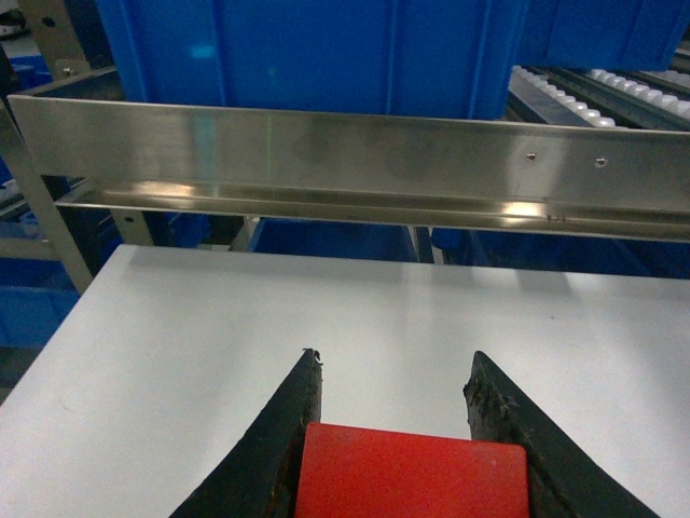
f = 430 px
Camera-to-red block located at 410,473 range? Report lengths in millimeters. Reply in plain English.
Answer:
The depth is 64 mm.
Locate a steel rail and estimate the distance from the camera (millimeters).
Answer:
356,162, 368 mm
